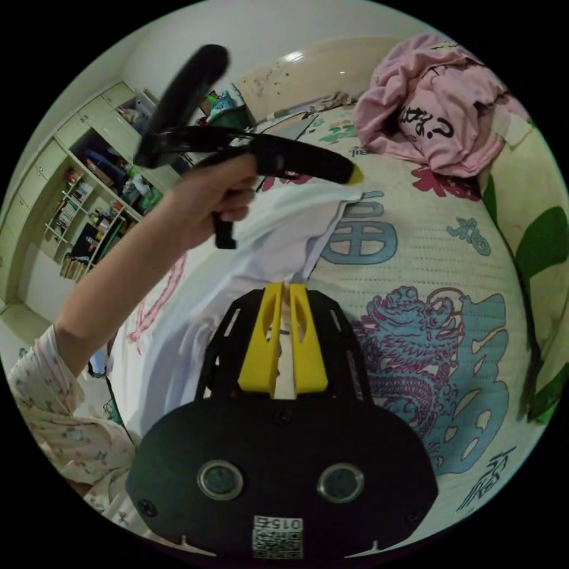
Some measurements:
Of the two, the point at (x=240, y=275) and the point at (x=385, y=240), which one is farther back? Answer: The point at (x=240, y=275).
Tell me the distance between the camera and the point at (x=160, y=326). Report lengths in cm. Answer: 44.0 centimetres.
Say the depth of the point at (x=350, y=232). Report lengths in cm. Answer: 29.6 centimetres.
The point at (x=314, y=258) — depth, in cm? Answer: 30.1 centimetres.
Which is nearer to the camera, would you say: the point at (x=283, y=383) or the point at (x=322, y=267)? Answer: The point at (x=283, y=383).
